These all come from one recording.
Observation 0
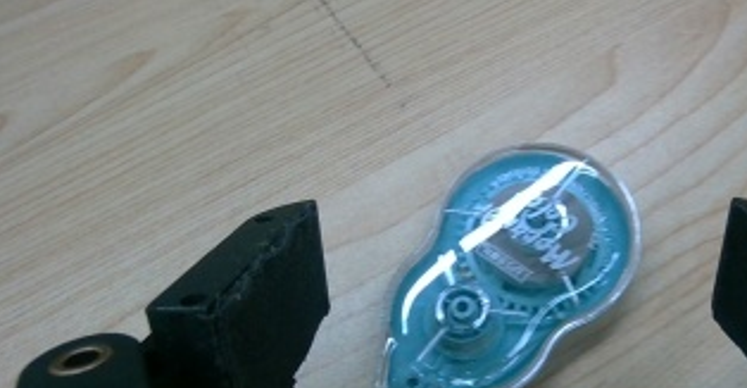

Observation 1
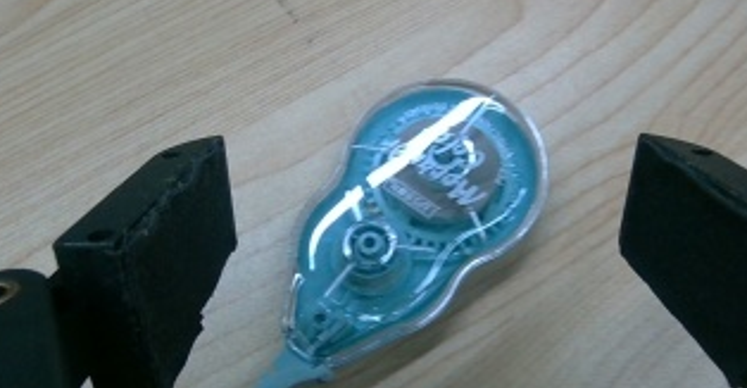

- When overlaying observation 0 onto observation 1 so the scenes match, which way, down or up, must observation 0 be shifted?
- up
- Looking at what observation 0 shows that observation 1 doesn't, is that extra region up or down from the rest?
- up
